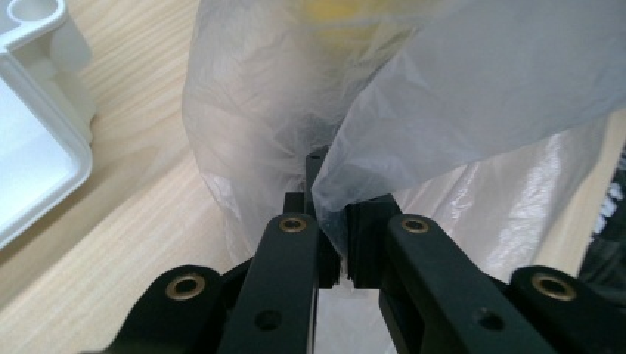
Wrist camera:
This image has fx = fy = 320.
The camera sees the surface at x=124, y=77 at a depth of 0.209 metres.
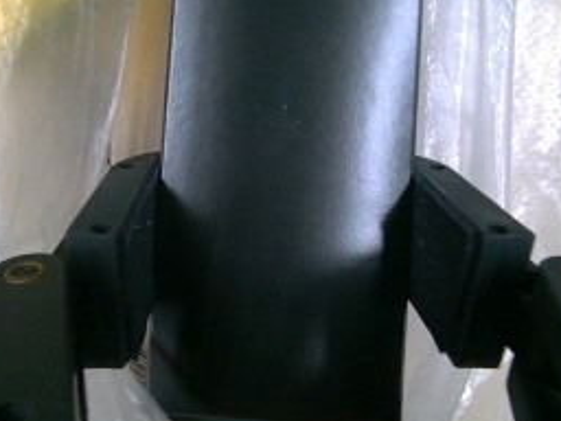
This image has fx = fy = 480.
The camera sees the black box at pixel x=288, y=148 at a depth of 0.094 metres.
